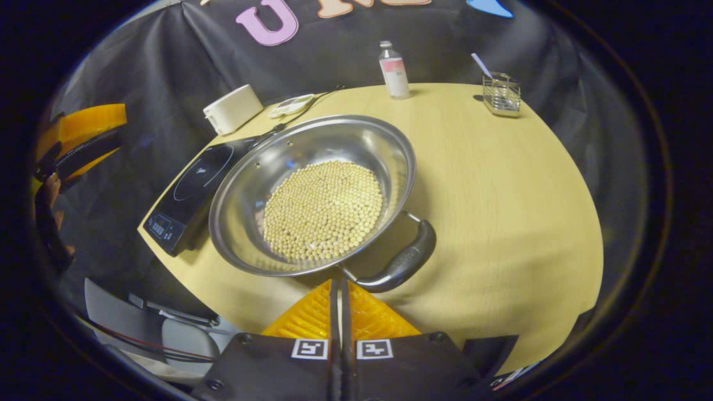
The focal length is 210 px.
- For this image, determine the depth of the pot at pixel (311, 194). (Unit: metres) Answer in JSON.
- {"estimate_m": 0.300}
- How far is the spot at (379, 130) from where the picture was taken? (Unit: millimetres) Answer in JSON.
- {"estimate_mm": 271}
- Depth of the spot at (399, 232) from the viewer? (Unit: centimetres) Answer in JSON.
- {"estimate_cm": 23.5}
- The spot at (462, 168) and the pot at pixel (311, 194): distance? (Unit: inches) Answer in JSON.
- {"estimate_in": 9.2}
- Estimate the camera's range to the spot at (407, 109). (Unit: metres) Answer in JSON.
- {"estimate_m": 0.433}
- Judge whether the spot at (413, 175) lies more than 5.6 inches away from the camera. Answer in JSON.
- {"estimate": true}
